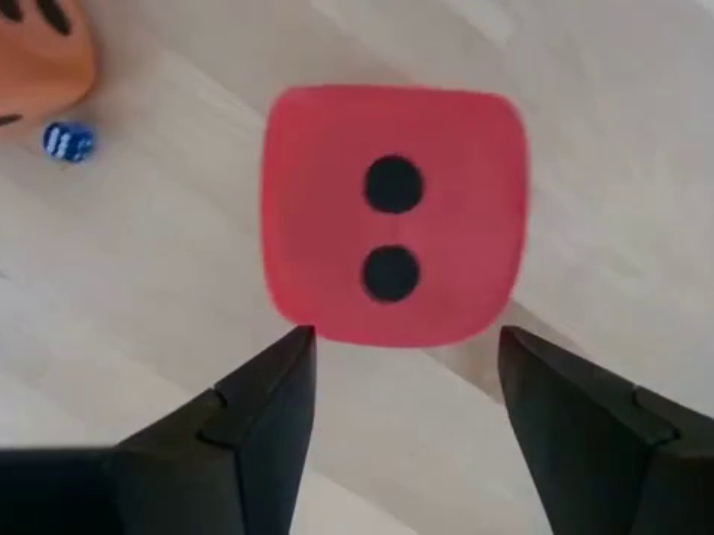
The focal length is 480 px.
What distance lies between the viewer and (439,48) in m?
0.199

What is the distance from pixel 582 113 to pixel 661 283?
0.294ft

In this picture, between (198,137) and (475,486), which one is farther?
(475,486)

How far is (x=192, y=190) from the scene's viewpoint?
0.221 metres

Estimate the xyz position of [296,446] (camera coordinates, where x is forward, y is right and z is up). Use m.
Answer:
(0.089, -0.011, -0.033)

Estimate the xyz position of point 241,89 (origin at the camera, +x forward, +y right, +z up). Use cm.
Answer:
(20.8, -4.9, 7.6)

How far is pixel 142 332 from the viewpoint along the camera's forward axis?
0.244m

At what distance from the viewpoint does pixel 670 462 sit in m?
0.055

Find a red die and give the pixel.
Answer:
[393,216]

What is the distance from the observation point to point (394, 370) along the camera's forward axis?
24.3cm

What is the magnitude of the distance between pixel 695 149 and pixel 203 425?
0.231m

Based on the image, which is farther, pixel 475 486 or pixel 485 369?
pixel 475 486

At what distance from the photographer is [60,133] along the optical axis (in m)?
0.207

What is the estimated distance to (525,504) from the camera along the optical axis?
0.264 meters

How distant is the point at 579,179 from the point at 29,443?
0.314 meters

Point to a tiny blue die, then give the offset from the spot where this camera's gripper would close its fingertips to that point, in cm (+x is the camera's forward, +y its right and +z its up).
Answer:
[70,141], offset (10.0, -13.6, 7.2)

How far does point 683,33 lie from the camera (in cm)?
19.2

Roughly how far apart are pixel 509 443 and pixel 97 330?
0.220 m
